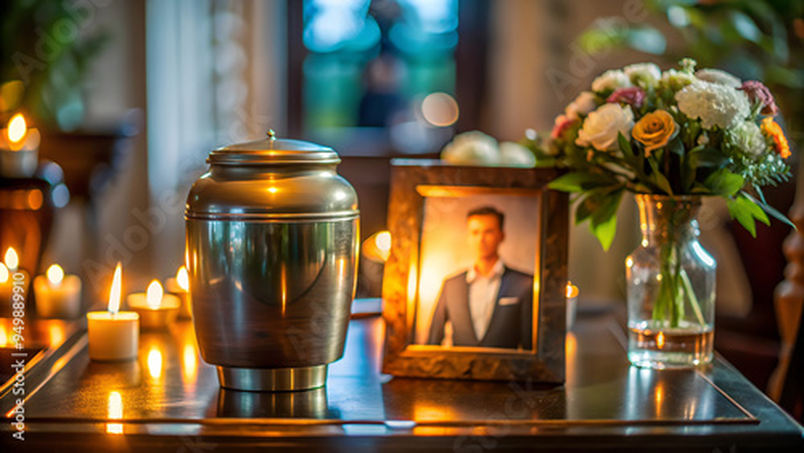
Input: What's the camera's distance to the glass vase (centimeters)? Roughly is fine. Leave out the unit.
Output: 153
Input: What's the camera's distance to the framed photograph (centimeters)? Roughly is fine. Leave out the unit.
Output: 151
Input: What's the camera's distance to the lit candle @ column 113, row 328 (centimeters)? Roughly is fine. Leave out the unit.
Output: 152
